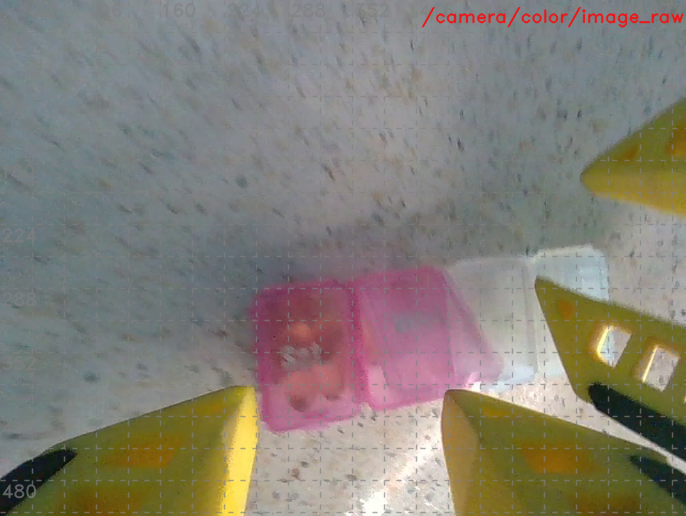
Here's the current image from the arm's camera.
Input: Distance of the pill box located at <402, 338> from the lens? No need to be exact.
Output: Roughly 12 cm.
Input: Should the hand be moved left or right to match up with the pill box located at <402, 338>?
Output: Right, judging by the image.
